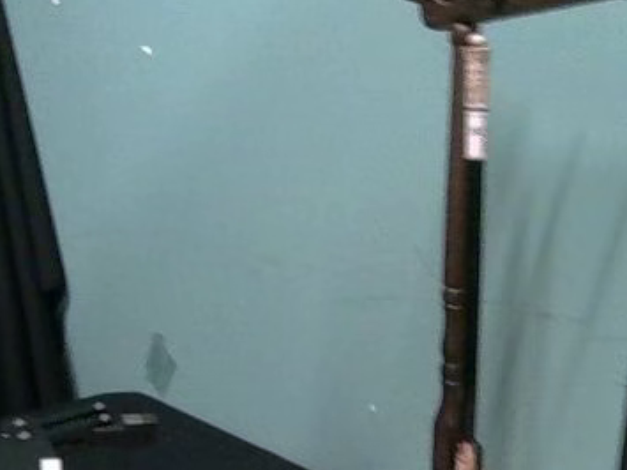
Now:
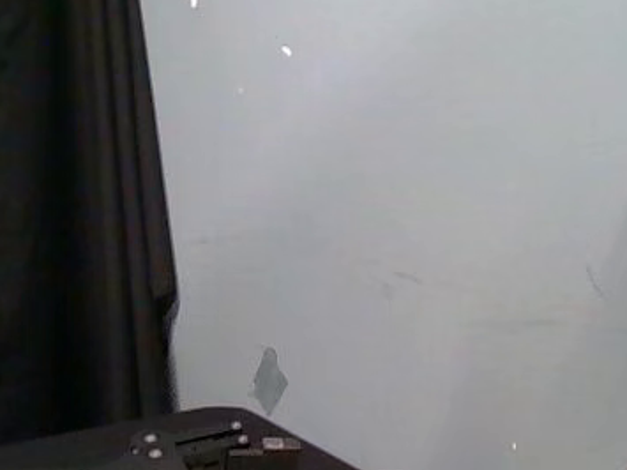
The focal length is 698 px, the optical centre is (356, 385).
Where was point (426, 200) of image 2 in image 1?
[281, 190]
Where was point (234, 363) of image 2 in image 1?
[126, 350]
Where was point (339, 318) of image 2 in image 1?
[217, 302]
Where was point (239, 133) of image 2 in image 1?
[111, 129]
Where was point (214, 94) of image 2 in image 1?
[84, 91]
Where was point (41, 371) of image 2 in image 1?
out of view
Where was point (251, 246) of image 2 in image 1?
[132, 237]
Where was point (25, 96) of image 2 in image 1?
out of view
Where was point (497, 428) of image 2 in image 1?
[357, 393]
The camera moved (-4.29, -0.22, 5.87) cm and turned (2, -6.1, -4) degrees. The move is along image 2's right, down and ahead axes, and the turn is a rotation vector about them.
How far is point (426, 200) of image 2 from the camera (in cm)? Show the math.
Match in image 1: (281, 190)
Lens distortion: small
Corrected for the turn = (281, 190) rotated by (-2, 6.1, 4) degrees = (369, 215)
Parallax in x = 369 − 426 = -57 px
Pixels from centre = 369 − 356 = 13 px
Depth = (focal length × move right − pixels from centre × move ahead) ÷ parallax = (698 × (-4.29) − 13 × 5.87) ÷ (-57) = (-2994.42 − 76.31) ÷ (-57) = -3070.73 ÷ (-57) = 53.9 cm
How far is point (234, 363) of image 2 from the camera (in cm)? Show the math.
Match in image 1: (126, 350)
Lens distortion: small
Corrected for the turn = (126, 350) rotated by (-2, 6.1, 4) degrees = (208, 362)
Parallax in x = 208 − 234 = -26 px
Pixels from centre = 208 − 356 = -148 px
Depth = (focal length × move right − pixels from centre × move ahead) ÷ parallax = (698 × (-4.29) − (-148) × 5.87) ÷ (-26) = (-2994.42 − (-868.76)) ÷ (-26) = -2125.66 ÷ (-26) = 81.8 cm
